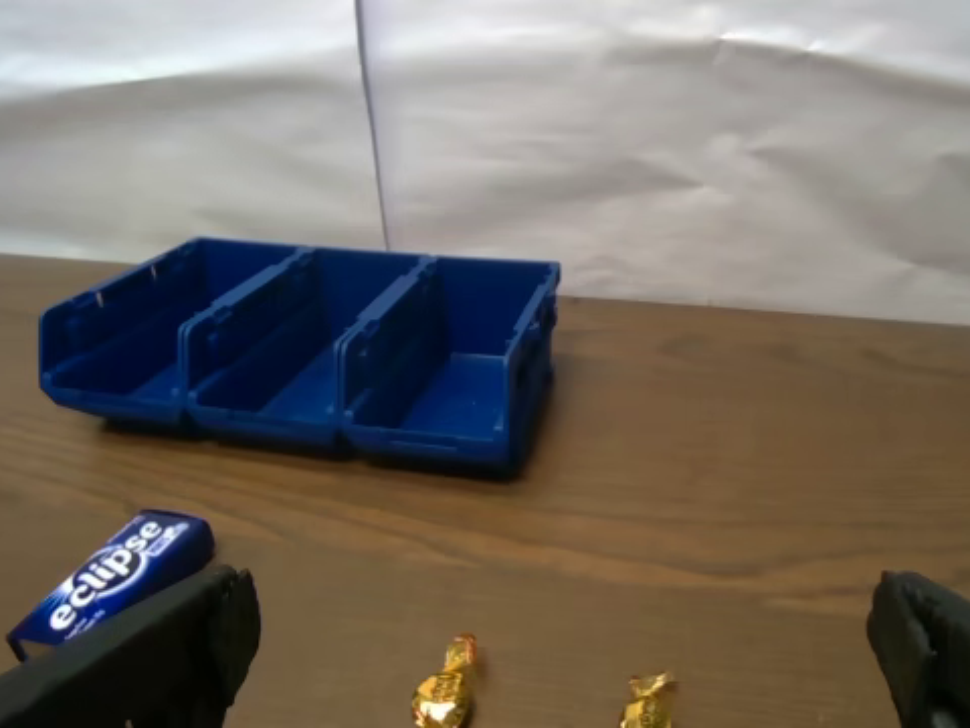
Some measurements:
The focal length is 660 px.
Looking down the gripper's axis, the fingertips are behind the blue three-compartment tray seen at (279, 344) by 33 centimeters.
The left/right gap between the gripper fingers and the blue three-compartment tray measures 21 centimeters left.
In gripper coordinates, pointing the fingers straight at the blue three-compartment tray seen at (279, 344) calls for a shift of 21 centimeters left and 13 centimeters down.
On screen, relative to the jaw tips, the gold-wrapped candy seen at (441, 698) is lower.
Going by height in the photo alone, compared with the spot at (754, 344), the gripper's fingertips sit lower.
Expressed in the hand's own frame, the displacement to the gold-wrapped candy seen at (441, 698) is 5 centimeters left, 16 centimeters down and 9 centimeters forward.
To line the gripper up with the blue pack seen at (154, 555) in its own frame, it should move 19 centimeters left and 14 centimeters down.
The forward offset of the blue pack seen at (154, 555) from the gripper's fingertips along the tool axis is 15 centimeters.
